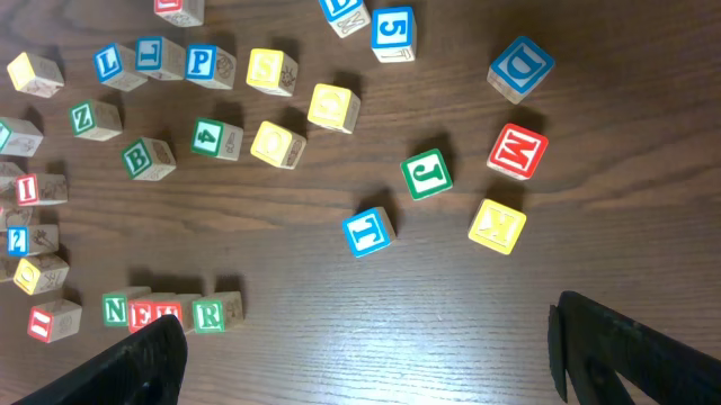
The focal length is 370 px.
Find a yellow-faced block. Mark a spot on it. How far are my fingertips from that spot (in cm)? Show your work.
Where the fingertips would meet: pixel (356, 334), depth ≈ 9.5 cm
Yellow-faced block: pixel (499, 221), depth ≈ 25.0 cm
Ahead = object depth − fingertip depth = 25.0 − 9.5 = 15.5 cm
Right of the fingertips ≈ 9.8 cm
Down from the fingertips ≈ -2.1 cm
Straight-line distance = √(ahead² + right² + down²) = √(15.5² + 9.8² + (-2.1)²) = 18.5 cm
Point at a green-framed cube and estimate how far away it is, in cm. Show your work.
Position in the image: (216, 135)
Edges: (213, 157), (221, 122)
Size in the image = √((221 − 213)² + (157 − 122)²) = 36 px
True size ≈ 3.1 cm
Depth = focal length × true size ÷ size in the image = 370 × 3.1 ÷ 36 = 31.9 cm
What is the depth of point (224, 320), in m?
0.314
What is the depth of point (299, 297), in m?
0.324
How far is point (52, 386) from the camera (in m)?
0.063
